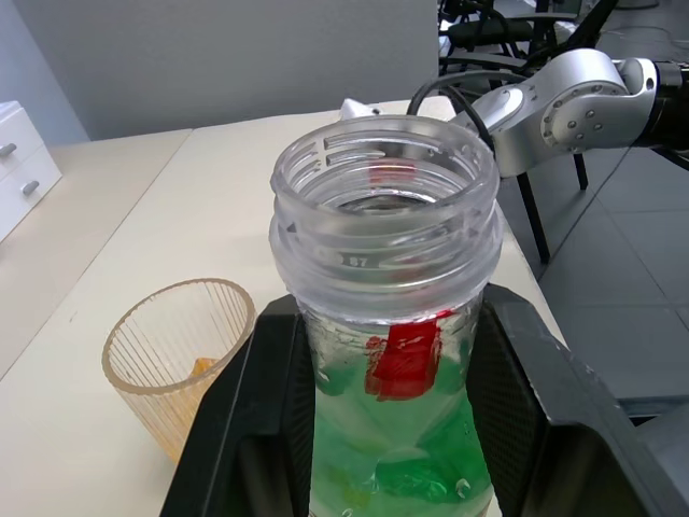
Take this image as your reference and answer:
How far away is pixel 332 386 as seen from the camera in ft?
0.259

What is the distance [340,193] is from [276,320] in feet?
0.086

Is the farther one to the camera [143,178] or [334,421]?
[143,178]

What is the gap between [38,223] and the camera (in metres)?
0.495

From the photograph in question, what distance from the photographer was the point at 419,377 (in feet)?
0.241

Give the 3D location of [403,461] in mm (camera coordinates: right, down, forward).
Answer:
(12, 41, 86)

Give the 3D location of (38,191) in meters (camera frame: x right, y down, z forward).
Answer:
(-0.387, -0.084, 0.538)

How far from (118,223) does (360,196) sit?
1.521 feet

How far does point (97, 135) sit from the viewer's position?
0.835m

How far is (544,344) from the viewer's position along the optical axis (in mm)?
66

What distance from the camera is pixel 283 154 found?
0.240 ft

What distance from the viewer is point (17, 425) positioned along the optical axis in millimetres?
279

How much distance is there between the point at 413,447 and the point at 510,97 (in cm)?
29.0

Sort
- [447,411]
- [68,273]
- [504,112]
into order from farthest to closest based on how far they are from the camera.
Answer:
[68,273], [504,112], [447,411]

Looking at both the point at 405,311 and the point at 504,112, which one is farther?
the point at 504,112

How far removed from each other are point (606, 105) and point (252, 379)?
30.4cm

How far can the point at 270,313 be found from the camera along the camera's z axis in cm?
7.9

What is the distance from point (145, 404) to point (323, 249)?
0.156 metres

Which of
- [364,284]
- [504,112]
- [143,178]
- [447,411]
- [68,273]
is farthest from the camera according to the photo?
[143,178]

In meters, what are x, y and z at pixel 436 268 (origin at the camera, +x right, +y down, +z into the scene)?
(0.013, 0.002, 0.062)

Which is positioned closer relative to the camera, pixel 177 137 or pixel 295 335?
pixel 295 335

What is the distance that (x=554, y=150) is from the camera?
301 millimetres

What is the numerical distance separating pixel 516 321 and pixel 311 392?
3.8 cm
